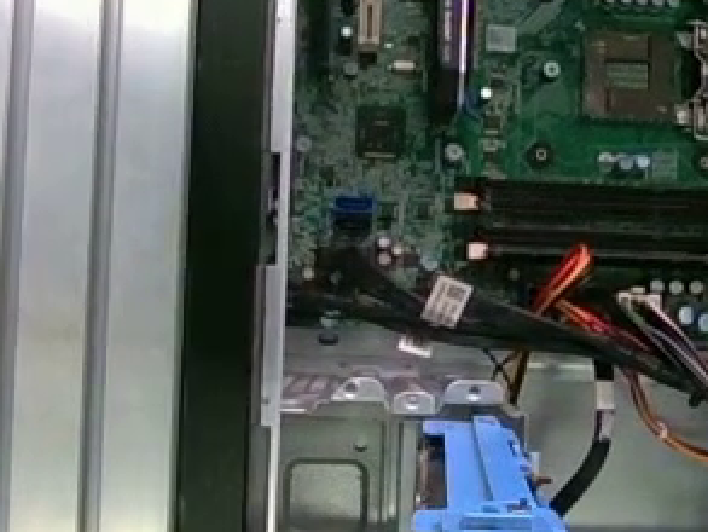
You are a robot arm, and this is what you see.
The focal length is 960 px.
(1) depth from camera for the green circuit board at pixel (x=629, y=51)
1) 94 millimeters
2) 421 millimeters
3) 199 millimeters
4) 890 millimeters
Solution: 2
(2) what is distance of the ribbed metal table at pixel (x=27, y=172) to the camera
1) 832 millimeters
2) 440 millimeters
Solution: 2
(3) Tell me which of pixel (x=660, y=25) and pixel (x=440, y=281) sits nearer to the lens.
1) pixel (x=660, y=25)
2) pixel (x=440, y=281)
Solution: 2
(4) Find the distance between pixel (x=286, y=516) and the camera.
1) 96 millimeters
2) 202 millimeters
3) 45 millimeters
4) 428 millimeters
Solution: 4
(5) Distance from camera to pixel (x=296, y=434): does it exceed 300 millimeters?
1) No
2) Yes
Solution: 2
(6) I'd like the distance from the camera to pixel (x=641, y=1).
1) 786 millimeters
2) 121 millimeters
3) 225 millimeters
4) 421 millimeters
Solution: 4
